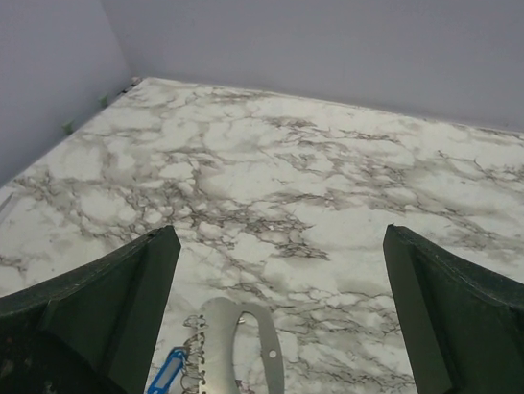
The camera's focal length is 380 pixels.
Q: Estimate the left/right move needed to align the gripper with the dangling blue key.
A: 0.125m to the left
